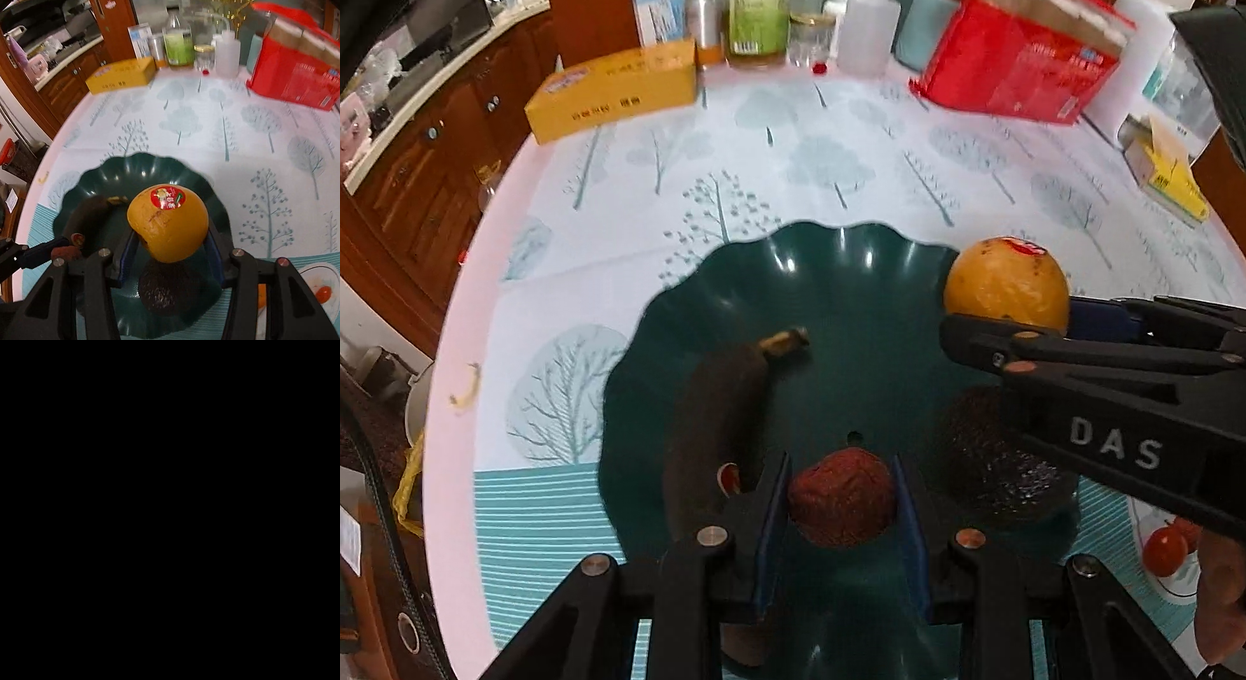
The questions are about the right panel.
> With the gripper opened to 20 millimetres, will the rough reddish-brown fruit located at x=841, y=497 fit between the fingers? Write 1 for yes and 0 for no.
0
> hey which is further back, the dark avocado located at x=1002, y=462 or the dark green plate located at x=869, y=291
The dark green plate
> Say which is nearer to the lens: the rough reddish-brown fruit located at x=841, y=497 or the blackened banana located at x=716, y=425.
The rough reddish-brown fruit
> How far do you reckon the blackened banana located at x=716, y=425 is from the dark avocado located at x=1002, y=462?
0.115 metres
